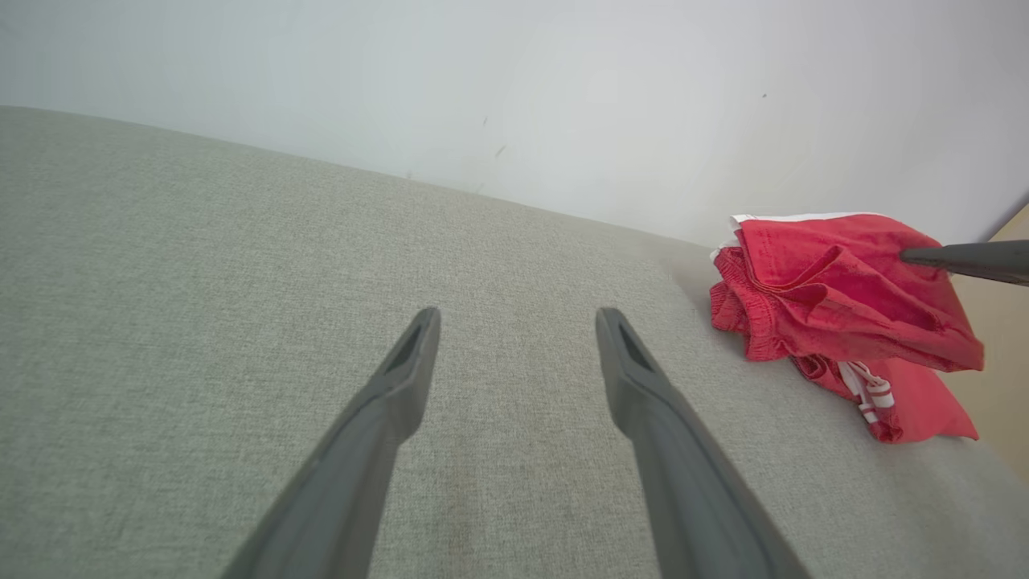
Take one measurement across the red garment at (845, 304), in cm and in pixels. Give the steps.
True size: about 15.5 cm
Endpoints: (844, 217), (848, 399)
Size in the image = sqrt((848 - 844)^2 + (399 - 217)^2) = 182 px
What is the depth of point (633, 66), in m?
0.520
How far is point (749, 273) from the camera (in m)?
0.309
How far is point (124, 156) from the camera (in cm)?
26.6
